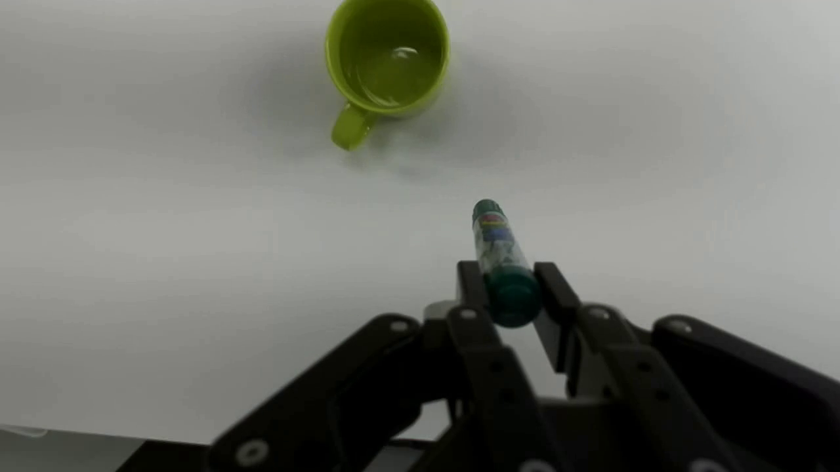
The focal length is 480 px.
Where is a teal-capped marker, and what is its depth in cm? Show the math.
Location: (512, 284)
Endpoints: (480, 268), (524, 257)
Apparent size = √((524 − 480)² + (268 − 257)²) = 45 px
Physical size ≈ 1.5 cm
Distance = focal length × physical size / apparent size = 480 × 1.5 / 45 = 16.0 cm
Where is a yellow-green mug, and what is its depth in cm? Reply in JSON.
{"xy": [386, 33], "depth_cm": 38.6}
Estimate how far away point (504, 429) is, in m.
0.08
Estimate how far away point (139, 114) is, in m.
0.43
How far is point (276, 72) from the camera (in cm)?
41.8
